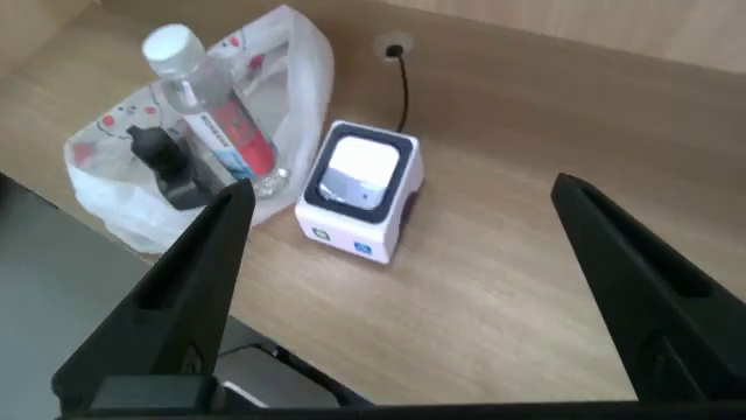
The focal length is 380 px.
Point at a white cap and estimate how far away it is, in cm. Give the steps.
Position in the image: (173, 48)
Edge pixels: (151, 64), (194, 35)
Size in pixels = √((194 − 151)² + (64 − 35)²) = 52 px
Physical size ≈ 3.9 cm
Distance from the camera = focal length × physical size ÷ size in pixels = 380 × 3.9 ÷ 52 = 28.5 cm
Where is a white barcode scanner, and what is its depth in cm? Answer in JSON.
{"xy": [354, 186], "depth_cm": 36.0}
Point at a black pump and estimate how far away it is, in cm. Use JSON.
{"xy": [169, 169], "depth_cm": 34.1}
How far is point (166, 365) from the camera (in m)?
0.067
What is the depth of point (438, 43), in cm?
53.6
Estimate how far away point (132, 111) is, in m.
0.433
